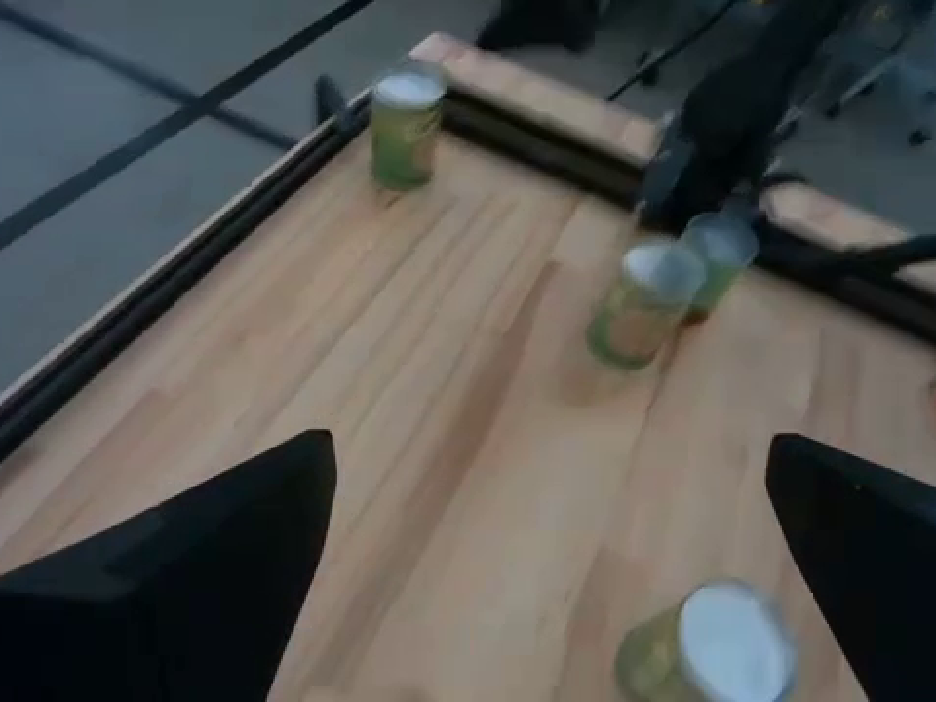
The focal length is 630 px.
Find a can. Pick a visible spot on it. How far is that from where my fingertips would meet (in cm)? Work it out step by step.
Where the fingertips would meet: pixel (564, 467), depth ≈ 11.0 cm
Can: pixel (408, 94), depth ≈ 58.2 cm
Forward = object depth - fingertip depth = 58.2 - 11.0 = 47.2 cm
Right of the fingertips ≈ -10.0 cm
Down from the fingertips ≈ -26.2 cm
Distance = √(forward² + right² + down²) = √(47.2² + (-10.0)² + (-26.2)²) = 54.9 cm
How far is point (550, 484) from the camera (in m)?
0.482
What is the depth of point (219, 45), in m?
2.223
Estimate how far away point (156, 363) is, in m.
0.478
